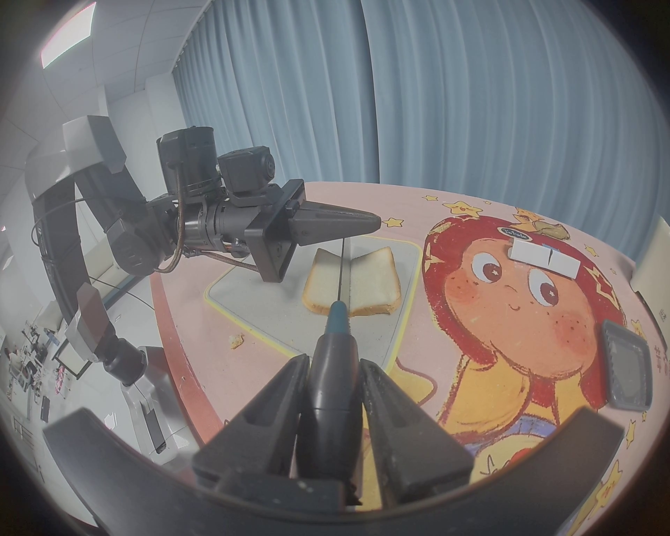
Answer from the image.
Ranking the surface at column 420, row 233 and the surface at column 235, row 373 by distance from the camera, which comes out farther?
surface at column 420, row 233
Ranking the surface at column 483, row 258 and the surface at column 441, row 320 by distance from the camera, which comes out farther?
surface at column 483, row 258
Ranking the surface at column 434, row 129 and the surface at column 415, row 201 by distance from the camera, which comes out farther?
surface at column 434, row 129
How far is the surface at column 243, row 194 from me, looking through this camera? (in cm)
13.1
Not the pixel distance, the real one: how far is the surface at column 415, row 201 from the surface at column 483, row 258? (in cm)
21.0
